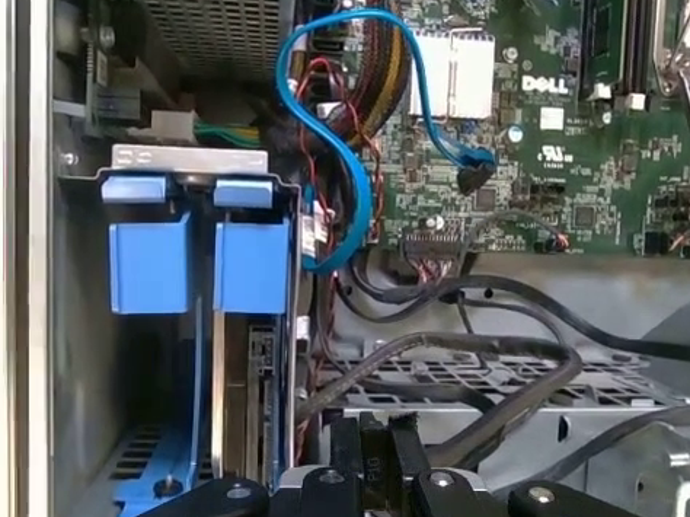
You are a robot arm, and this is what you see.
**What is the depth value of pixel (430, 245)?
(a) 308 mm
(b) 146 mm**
a

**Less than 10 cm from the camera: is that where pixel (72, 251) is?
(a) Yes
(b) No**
b

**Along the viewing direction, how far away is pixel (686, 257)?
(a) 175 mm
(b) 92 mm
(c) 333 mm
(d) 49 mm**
c

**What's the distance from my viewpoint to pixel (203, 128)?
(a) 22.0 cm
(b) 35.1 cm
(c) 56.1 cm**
a

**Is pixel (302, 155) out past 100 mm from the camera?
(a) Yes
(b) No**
a

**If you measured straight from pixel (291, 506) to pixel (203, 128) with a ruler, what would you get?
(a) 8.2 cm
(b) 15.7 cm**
b

